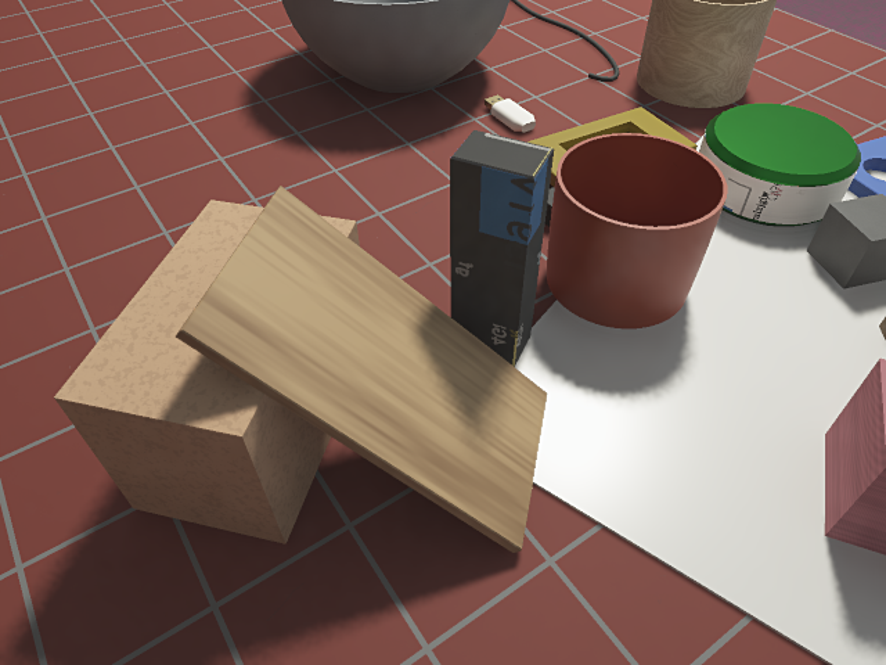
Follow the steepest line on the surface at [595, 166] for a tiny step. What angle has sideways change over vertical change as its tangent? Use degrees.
0
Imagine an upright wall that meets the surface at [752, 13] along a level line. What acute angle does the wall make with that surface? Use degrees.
0
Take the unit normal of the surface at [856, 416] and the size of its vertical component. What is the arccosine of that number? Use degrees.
90
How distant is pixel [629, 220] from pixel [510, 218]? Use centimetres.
14.1
